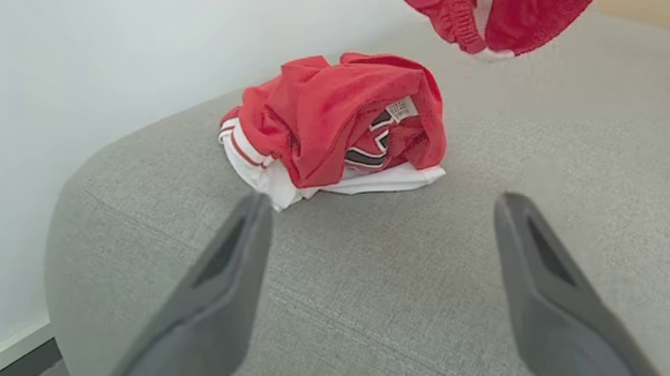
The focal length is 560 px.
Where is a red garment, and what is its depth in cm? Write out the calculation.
Position in the image: (339, 118)
Endpoints: (244, 134), (441, 99)
Apparent span = √((441 - 244)² + (134 - 99)²) = 200 px
Physical span ≈ 14.9 cm
Distance from the camera = focal length · physical span / apparent span = 560 · 14.9 / 200 = 41.7 cm
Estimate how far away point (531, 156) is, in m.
0.540
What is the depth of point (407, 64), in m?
0.429
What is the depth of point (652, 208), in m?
0.494
